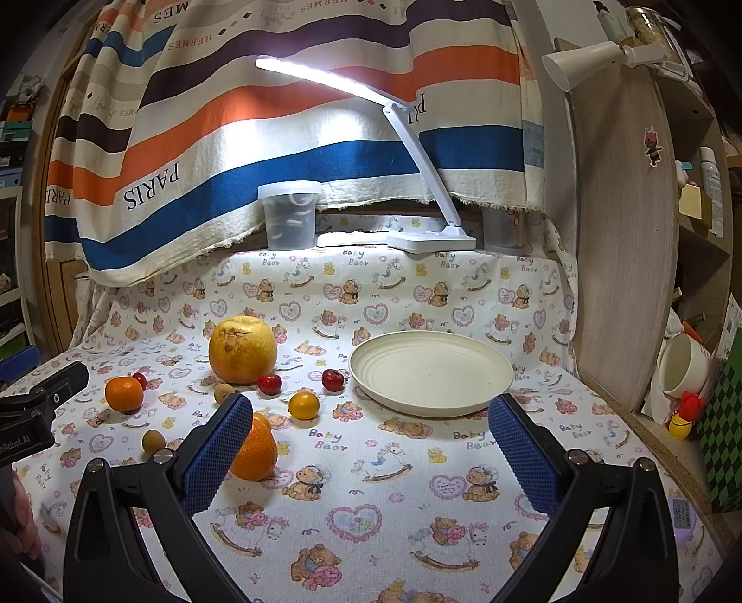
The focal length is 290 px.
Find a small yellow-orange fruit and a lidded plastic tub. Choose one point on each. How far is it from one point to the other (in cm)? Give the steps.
Small yellow-orange fruit: pixel (304, 405), depth ≈ 25.2 cm
Lidded plastic tub: pixel (290, 216), depth ≈ 40.0 cm
Difference across the image ≈ 23.9 cm
Depth difference = 40.0 − 25.2 = 14.8 cm
Straight-line distance = √(difference across the image² + depth difference²) = √(23.9² + 14.8²) = 28.1 cm
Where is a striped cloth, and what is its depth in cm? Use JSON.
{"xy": [260, 153], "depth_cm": 39.5}
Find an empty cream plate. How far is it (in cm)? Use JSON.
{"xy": [431, 374], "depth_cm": 33.6}
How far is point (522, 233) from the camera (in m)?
0.387
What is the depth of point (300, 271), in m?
0.405
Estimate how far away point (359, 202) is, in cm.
43.6
